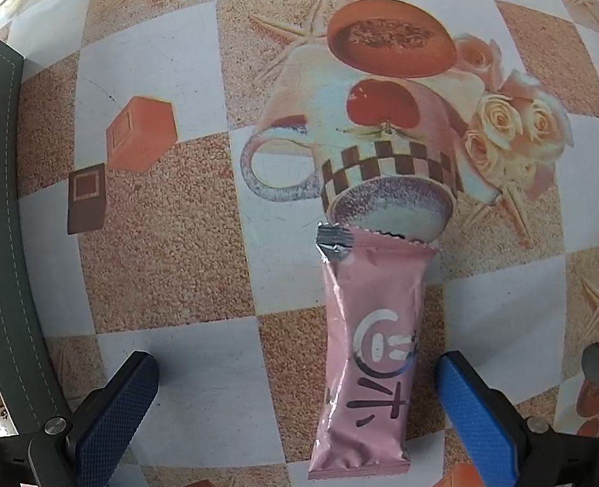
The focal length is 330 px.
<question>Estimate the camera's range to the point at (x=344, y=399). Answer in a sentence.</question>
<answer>The point at (x=344, y=399) sits 3.6 in from the camera.</answer>
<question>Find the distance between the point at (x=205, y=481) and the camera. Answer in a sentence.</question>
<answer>The distance between the camera and the point at (x=205, y=481) comes out to 4.2 in.</answer>
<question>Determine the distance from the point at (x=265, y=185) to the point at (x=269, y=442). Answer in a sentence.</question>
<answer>The Euclidean distance from the point at (x=265, y=185) to the point at (x=269, y=442) measures 3.7 in.</answer>
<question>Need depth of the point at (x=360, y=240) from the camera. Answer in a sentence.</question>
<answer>From the lens, the point at (x=360, y=240) is about 3.7 in away.</answer>
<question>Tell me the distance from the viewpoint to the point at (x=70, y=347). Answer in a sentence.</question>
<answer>The point at (x=70, y=347) sits 4.2 in from the camera.</answer>
